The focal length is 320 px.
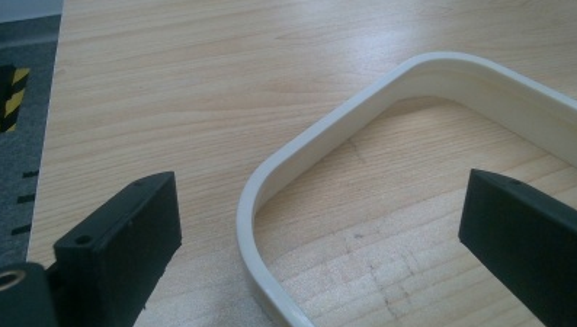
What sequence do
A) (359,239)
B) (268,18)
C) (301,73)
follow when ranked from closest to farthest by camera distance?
(359,239) → (301,73) → (268,18)

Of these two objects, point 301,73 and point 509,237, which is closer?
point 509,237

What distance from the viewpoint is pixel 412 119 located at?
0.641 feet

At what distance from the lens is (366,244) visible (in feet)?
0.48

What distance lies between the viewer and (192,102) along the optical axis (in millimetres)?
202

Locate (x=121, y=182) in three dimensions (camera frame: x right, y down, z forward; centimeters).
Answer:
(-8.9, 1.0, 16.6)

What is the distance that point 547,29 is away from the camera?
256 mm

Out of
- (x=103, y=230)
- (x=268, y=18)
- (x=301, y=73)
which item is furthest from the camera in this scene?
(x=268, y=18)

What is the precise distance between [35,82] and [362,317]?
1.37 m

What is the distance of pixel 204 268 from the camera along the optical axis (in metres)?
0.14

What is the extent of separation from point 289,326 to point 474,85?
173mm

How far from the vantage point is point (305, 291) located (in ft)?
0.44

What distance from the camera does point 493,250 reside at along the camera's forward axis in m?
0.08

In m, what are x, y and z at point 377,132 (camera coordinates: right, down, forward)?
(0.053, -0.018, 0.188)

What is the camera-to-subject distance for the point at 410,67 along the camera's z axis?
0.17 meters

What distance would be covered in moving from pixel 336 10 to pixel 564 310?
258mm

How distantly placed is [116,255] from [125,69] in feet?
0.64

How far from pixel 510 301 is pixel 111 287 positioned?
152 mm

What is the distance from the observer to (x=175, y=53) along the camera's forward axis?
232 millimetres

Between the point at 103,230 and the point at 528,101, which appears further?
the point at 528,101

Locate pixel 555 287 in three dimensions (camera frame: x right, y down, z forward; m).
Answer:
(0.057, 0.026, 0.067)

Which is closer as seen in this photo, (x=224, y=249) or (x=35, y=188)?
(x=224, y=249)

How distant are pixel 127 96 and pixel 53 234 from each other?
3.78 inches
